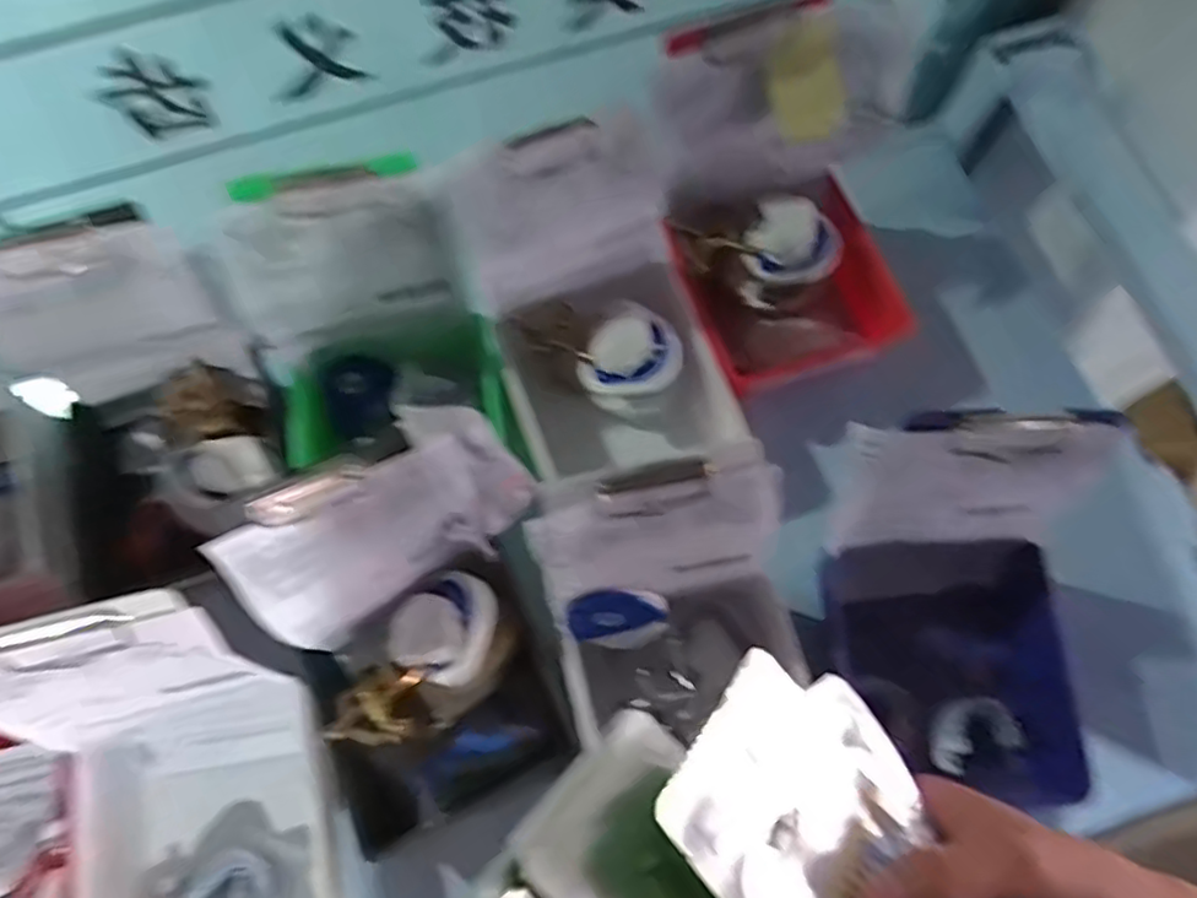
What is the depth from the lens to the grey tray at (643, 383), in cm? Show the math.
Opposite edges: (518, 423), (713, 358)
True size across the line of sight: about 16.2 cm
Apparent size = sqrt((713 - 518)^2 + (423 - 358)^2) = 206 px
Focal length: about 740 px
Distance from the camera = focal length * true size / apparent size = 740 * 16.2 / 206 = 58.2 cm
